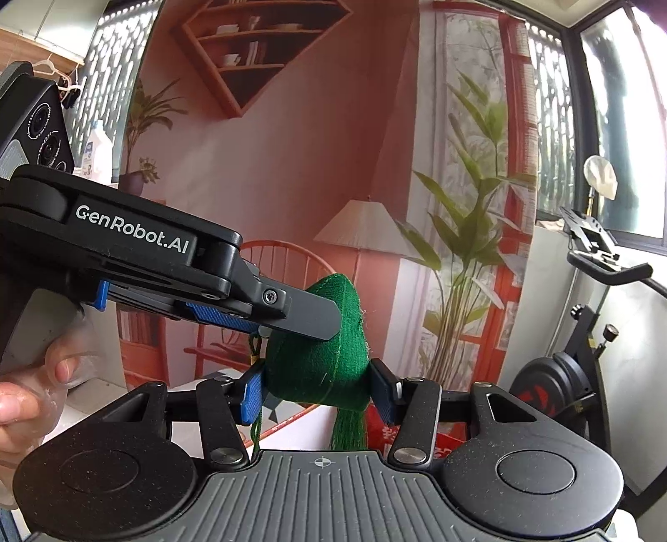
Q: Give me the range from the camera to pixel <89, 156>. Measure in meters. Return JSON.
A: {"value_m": 1.079}
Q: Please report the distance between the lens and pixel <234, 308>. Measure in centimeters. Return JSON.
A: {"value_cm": 10.6}
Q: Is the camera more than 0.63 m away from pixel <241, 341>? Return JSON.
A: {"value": true}
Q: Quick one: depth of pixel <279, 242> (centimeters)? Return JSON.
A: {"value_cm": 79.6}
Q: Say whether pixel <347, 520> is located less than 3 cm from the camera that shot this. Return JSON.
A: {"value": false}
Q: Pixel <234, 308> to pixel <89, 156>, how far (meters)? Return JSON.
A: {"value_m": 1.582}
